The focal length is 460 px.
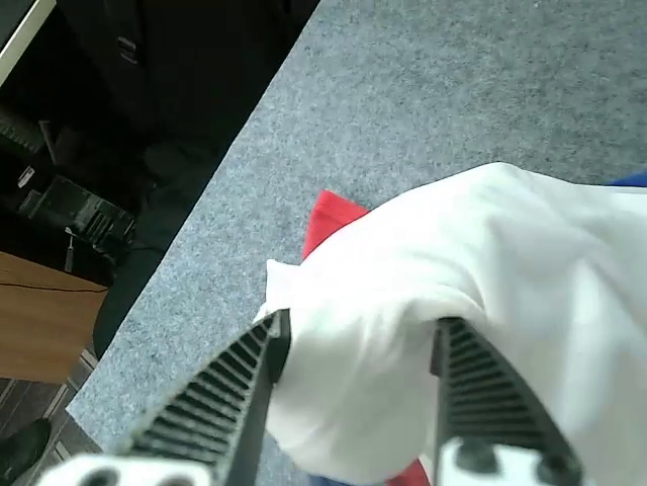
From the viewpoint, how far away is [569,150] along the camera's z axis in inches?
11.41

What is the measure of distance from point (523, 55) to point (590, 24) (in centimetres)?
4.6

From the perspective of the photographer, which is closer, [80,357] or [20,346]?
[20,346]

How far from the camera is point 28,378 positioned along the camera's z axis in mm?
1263

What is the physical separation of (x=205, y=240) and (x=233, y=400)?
1.038 feet

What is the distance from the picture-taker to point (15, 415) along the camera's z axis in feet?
4.480

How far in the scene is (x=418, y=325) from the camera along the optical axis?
0.127 metres

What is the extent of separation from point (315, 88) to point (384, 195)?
132mm

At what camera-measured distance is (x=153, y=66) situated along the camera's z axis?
70.4 cm

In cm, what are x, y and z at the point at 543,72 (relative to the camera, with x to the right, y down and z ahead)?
(15.2, -11.8, 31.5)

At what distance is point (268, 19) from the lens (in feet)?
1.806

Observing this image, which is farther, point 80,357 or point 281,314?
point 80,357

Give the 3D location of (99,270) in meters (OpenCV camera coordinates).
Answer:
(-0.672, 0.080, 1.383)

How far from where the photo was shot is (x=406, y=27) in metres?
0.381

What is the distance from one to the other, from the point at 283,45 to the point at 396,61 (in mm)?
259

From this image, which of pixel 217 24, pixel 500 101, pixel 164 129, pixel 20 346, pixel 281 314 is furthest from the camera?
pixel 20 346

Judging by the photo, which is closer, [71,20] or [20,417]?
[71,20]

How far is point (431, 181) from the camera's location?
32.4 cm

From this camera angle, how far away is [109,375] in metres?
0.389

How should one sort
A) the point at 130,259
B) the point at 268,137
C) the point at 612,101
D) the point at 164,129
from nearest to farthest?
1. the point at 612,101
2. the point at 268,137
3. the point at 164,129
4. the point at 130,259

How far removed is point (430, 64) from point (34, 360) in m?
1.332

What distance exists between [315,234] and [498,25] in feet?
0.682

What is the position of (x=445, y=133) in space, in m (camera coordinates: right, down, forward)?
(0.089, -0.081, 0.332)
